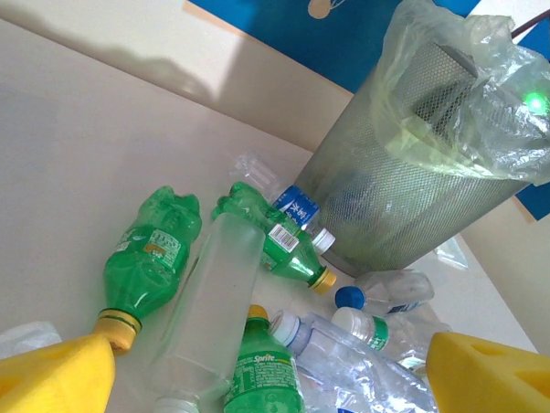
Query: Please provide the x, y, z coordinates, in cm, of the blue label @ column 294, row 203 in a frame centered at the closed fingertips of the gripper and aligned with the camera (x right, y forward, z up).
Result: (3.6, 34.6, 5.4)
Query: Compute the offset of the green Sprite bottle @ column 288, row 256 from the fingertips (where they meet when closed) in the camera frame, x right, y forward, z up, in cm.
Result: (2.5, 29.5, -0.6)
